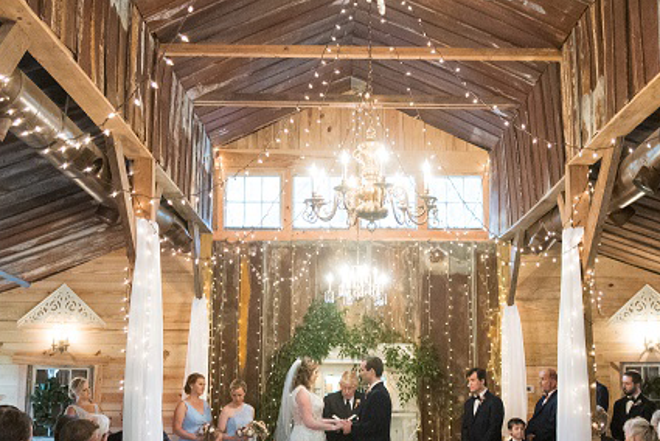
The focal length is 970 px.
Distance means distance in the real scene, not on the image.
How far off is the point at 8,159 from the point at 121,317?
5.62 metres

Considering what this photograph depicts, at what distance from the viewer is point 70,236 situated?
12.2 m

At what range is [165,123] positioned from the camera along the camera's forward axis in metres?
9.59

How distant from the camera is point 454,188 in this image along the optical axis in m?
13.4

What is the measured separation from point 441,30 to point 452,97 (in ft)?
6.36

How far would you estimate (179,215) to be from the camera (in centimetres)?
1098

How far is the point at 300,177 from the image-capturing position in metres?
13.3

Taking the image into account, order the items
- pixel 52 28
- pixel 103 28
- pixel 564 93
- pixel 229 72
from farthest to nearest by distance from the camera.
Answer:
pixel 229 72 → pixel 564 93 → pixel 103 28 → pixel 52 28

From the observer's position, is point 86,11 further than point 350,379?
No

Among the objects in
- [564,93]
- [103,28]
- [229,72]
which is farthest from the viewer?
[229,72]

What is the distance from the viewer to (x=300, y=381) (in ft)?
30.6

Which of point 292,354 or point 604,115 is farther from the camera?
point 292,354

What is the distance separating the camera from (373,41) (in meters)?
11.2

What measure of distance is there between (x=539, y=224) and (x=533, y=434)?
2235mm

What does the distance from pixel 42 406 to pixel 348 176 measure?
21.0 feet

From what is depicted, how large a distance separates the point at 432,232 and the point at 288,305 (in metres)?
2.19

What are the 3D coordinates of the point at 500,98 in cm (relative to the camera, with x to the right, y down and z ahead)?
(196, -140, 1103)

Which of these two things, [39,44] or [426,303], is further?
[426,303]

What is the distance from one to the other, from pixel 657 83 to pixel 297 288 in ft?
22.6

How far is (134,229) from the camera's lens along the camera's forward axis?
803 centimetres

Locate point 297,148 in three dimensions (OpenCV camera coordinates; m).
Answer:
(-0.45, -1.00, 13.33)

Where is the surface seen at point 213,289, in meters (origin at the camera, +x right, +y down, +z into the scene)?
(-1.52, 0.89, 12.60)

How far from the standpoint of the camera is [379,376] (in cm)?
955
